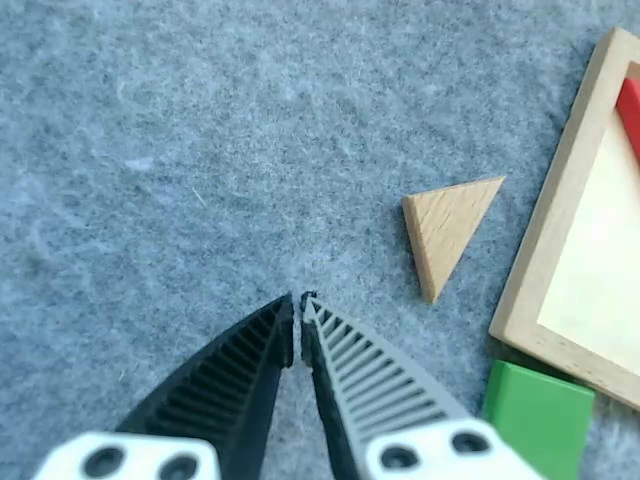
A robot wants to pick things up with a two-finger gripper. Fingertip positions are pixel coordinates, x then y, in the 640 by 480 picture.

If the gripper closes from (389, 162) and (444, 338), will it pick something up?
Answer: Yes

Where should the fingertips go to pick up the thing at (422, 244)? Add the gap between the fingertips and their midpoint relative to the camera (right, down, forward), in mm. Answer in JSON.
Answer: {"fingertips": [[369, 183], [488, 262]], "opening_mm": 47, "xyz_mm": [36, -5, 145]}

